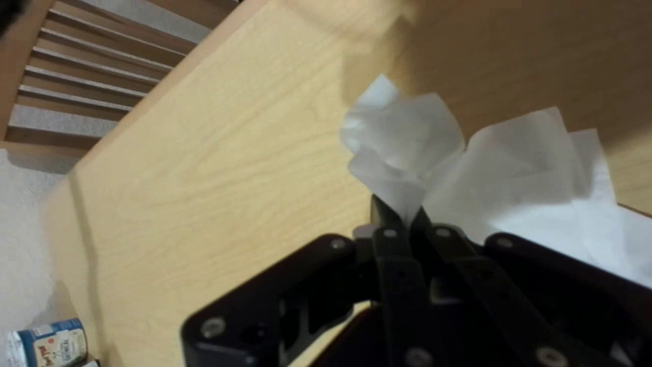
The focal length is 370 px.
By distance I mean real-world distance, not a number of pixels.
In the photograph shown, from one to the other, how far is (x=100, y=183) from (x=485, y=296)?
563 millimetres

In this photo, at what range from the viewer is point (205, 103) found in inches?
14.11

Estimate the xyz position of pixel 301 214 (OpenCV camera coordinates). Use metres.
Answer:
(-0.021, 0.024, 0.293)

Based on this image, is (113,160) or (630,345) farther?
(113,160)

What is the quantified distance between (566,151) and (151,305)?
0.466 meters

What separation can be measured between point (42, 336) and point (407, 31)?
0.647m

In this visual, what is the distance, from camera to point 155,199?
43.4cm

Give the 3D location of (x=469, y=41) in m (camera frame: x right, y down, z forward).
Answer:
(0.077, -0.078, 0.203)

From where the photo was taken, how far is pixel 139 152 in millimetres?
448

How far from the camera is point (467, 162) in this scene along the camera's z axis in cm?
19.4

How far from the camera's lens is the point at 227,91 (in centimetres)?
33.5

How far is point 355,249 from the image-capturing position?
126 millimetres

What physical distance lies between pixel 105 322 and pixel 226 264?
1.081ft

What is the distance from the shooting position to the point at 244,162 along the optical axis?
0.330m

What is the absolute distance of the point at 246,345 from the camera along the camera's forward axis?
87mm

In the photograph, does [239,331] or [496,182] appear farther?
[496,182]

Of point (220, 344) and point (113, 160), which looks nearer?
point (220, 344)

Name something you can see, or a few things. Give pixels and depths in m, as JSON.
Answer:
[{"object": "blue-and-white cylindrical can", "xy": [51, 344], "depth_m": 0.549}]
